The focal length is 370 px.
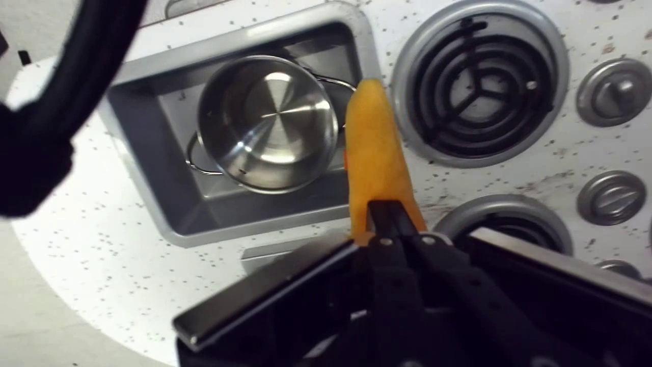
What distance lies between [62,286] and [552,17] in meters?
0.527

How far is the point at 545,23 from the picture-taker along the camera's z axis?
26.7cm

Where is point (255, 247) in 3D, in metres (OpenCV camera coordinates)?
(-0.071, 0.064, 0.380)

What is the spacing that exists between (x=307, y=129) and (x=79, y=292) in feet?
1.024

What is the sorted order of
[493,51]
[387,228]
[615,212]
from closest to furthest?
[387,228] → [493,51] → [615,212]

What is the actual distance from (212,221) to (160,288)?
0.355 feet

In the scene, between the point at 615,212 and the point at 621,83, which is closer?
the point at 621,83

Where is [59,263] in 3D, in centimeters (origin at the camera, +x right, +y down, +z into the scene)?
(-28.3, 8.5, 39.7)

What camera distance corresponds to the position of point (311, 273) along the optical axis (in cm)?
10.2

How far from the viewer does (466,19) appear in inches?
10.79

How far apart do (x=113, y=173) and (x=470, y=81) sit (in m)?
0.324

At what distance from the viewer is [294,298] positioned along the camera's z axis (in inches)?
3.81

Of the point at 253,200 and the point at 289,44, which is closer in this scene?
the point at 289,44

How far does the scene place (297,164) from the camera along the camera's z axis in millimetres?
359

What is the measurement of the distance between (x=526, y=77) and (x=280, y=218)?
0.232 meters

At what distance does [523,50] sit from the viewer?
0.273 m

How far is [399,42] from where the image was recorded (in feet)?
0.956

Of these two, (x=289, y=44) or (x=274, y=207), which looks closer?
(x=289, y=44)

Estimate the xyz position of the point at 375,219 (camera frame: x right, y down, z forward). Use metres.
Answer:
(0.018, 0.013, 0.139)

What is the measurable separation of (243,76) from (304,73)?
2.08 inches

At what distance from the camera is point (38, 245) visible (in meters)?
0.390

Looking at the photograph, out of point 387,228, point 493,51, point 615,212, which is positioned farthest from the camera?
point 615,212

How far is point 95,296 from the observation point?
1.353 feet
